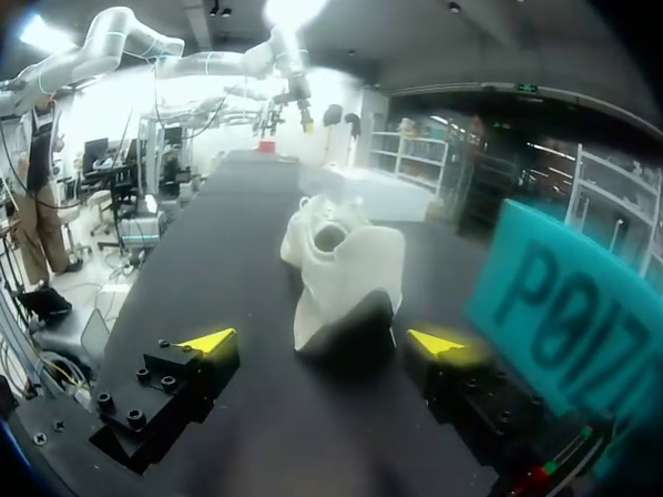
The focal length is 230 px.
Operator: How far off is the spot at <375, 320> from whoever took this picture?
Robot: 165 mm
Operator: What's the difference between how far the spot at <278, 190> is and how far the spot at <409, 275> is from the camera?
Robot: 430 mm
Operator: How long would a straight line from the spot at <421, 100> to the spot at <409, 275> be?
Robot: 5271 mm
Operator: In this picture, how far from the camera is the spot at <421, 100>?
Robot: 4066 mm
